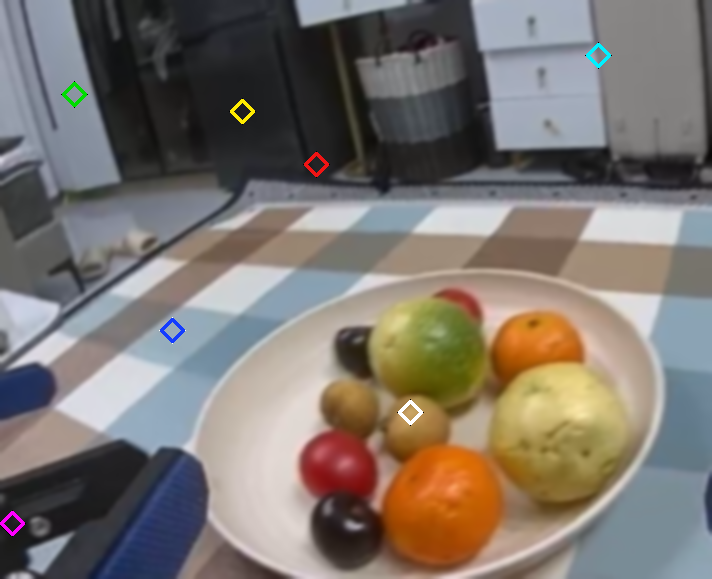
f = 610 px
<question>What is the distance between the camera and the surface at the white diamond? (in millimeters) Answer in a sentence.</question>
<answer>In camera coordinates, the surface at the white diamond has a depth of 228 mm.</answer>
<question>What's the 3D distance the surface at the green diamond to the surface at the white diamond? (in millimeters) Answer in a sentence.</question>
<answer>The distance separating the surface at the green diamond and the surface at the white diamond is roughly 3303 mm.</answer>
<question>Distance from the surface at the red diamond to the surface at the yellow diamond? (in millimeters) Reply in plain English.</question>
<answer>Straight-line distance, the surface at the yellow diamond to the surface at the red diamond: 376 mm.</answer>
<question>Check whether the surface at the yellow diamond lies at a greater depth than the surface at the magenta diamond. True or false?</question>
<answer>true</answer>
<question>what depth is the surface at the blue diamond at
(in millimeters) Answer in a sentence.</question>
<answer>The distance from the camera to the surface at the blue diamond comes out to 416 mm.</answer>
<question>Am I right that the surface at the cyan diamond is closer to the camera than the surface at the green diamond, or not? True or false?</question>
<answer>true</answer>
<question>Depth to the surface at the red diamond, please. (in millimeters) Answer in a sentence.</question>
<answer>Measured from the camera, the surface at the red diamond is 2255 mm away.</answer>
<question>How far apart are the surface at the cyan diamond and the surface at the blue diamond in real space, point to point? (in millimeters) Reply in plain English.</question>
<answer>Straight-line distance, the surface at the cyan diamond to the surface at the blue diamond: 1500 mm.</answer>
